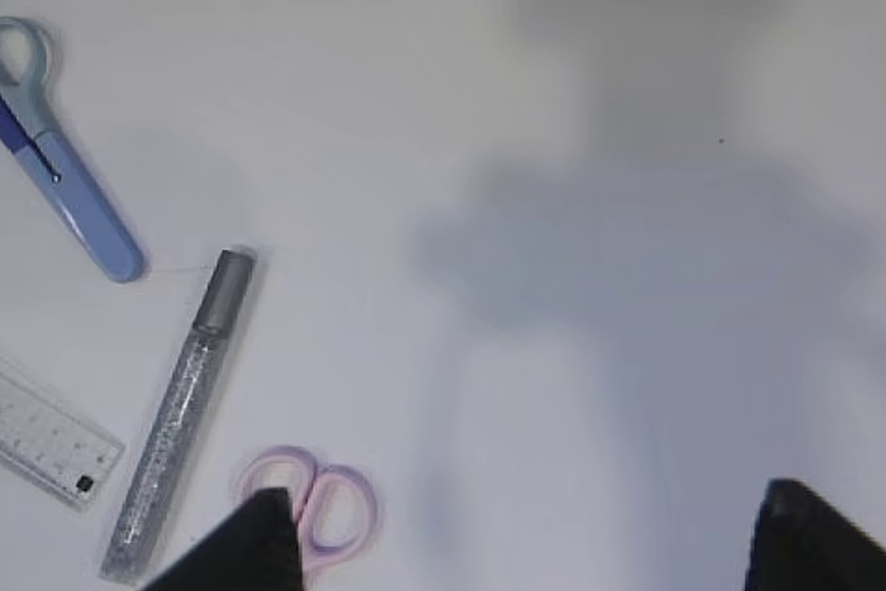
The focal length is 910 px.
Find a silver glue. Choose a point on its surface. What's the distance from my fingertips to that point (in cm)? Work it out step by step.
Where the fingertips would meet: at (519, 509), depth ~ 12.1 cm
Silver glue: at (182, 410), depth ~ 34.4 cm
Forward = object depth - fingertip depth = 34.4 - 12.1 = 22.3 cm
Right of the fingertips ~ -12.9 cm
Down from the fingertips ~ 0.9 cm
Total distance = sqrt(forward**2 + right**2 + down**2) = sqrt(22.3**2 + (-12.9)**2 + 0.9**2) = 25.8 cm
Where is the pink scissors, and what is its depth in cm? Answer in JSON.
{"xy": [321, 506], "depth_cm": 34.5}
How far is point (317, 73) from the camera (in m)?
0.36
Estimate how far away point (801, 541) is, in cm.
10.0
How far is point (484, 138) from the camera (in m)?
0.36
